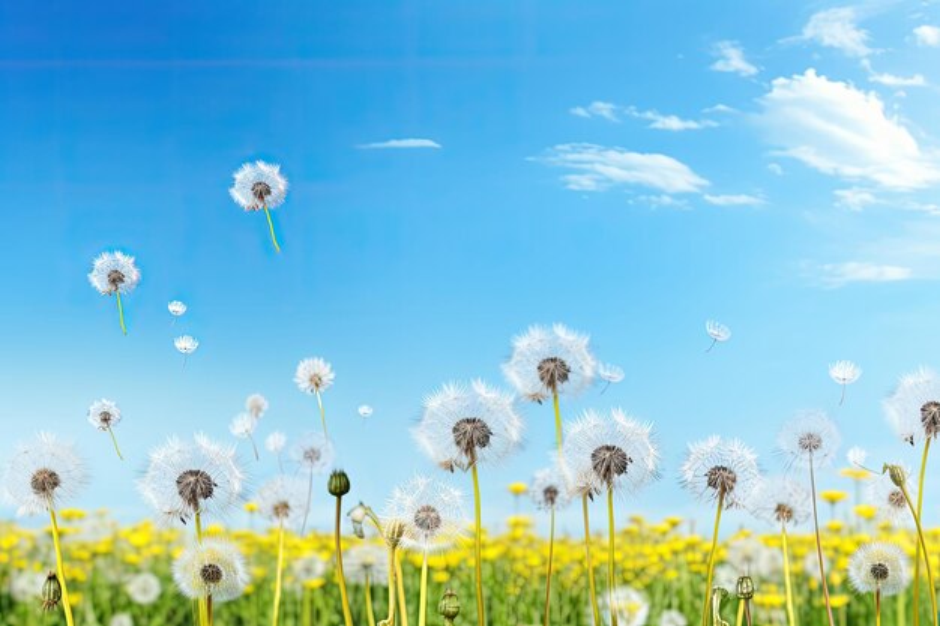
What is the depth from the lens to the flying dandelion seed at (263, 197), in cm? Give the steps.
Edges: (228, 189), (280, 249)
Real span parallel to the image plane ≈ 29.6 cm
Apparent span = √((280 − 228)² + (249 − 189)²) = 79 px
Focal length ≈ 1090 px
Depth = focal length × real span / apparent span = 1090 × 29.6 / 79 = 408.4 cm
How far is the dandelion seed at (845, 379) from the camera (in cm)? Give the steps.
Edges: (842, 359), (842, 404)
Real span parallel to the image plane ≈ 11.8 cm
Apparent span = 404 − 359 = 45 px
Depth = focal length × real span / apparent span = 1090 × 11.8 / 45 = 285.8 cm
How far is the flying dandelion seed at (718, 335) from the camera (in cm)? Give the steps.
Edges: (710, 319), (710, 351)
Real span parallel to the image plane ≈ 8.7 cm
Apparent span = 351 − 319 = 32 px
Depth = focal length × real span / apparent span = 1090 × 8.7 / 32 = 296.3 cm
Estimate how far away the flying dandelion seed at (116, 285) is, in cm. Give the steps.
Edges: (104, 251), (126, 334)
Real span parallel to the image plane ≈ 32.3 cm
Apparent span = √((126 − 104)² + (334 − 251)²) = 86 px
Depth = focal length × real span / apparent span = 1090 × 32.3 / 86 = 409.4 cm
